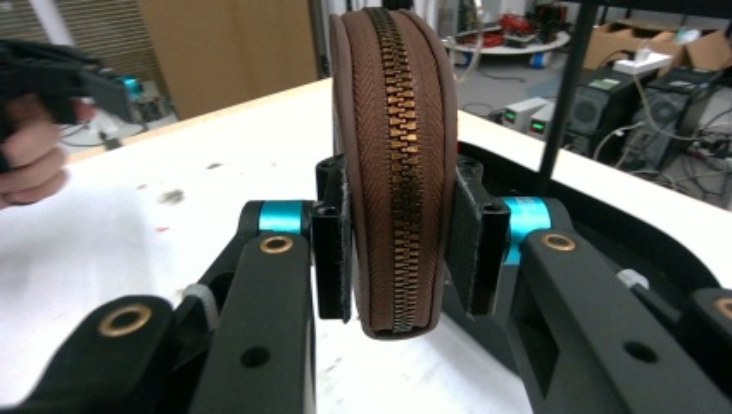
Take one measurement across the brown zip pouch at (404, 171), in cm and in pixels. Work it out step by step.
Physical span ≈ 2.6 cm
Opposite edges: (348, 177), (455, 167)
Span in pixels = √((455 − 348)² + (177 − 167)²) = 107 px
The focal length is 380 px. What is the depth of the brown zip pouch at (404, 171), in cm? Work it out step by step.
Distance from the camera = focal length × physical span ÷ span in pixels = 380 × 2.6 ÷ 107 = 9.2 cm
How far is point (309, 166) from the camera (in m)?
0.43
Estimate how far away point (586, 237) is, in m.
0.30
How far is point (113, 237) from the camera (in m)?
0.35
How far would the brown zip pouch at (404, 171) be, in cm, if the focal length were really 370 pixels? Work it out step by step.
Distance from the camera = focal length × physical span ÷ span in pixels = 370 × 2.6 ÷ 107 = 9.0 cm
